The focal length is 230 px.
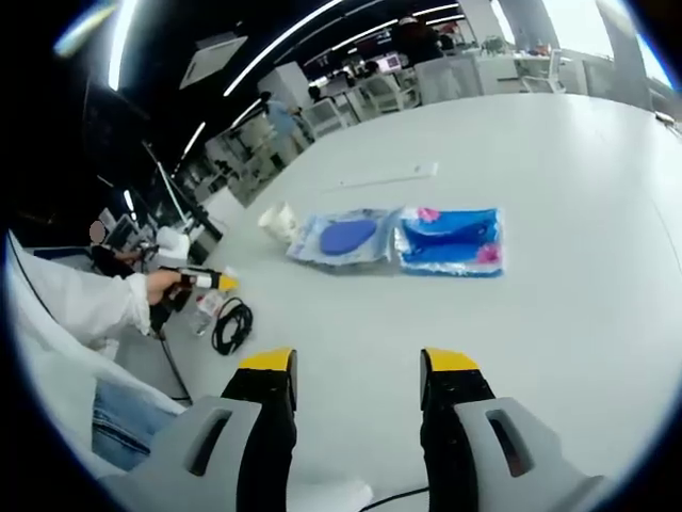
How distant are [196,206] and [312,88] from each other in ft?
9.222

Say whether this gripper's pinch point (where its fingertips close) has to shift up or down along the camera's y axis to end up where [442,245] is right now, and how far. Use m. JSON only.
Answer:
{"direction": "up", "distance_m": 0.060}

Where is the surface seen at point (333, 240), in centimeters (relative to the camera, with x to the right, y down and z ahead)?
(-3.3, -1.5, 37.2)

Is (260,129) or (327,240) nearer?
(327,240)

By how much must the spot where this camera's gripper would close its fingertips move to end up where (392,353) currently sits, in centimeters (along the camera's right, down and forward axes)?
(3.0, 5.2, 8.5)

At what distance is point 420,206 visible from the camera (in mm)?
351

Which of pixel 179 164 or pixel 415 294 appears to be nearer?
pixel 415 294

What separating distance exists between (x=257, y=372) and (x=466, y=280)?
0.225 m

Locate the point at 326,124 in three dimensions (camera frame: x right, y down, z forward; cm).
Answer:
(-36.1, -171.4, 274.3)

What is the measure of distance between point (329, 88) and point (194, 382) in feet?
12.203

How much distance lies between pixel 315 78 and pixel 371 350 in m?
3.969

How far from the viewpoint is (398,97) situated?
2.217m

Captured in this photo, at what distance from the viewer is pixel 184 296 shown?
576 millimetres

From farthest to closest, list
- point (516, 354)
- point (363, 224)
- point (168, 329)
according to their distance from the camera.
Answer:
point (168, 329) > point (363, 224) > point (516, 354)

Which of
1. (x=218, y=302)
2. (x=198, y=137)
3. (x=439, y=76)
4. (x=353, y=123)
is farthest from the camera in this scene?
(x=198, y=137)

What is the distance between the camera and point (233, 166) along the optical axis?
4657 mm

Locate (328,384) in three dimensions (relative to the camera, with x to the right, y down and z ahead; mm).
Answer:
(-27, 150, 217)

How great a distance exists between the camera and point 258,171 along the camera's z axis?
4559 mm

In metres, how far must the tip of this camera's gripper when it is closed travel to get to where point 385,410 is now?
0.108

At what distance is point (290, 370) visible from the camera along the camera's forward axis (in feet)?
0.263

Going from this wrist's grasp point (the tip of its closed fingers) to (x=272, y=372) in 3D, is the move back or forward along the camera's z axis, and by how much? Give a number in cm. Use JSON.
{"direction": "back", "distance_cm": 5.2}

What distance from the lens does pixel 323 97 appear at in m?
2.615

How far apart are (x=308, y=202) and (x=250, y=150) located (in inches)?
200.80

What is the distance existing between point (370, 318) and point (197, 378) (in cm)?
37.3

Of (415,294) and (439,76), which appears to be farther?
(439,76)

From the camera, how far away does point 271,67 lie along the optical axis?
3670mm

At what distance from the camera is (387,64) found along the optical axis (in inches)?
95.81
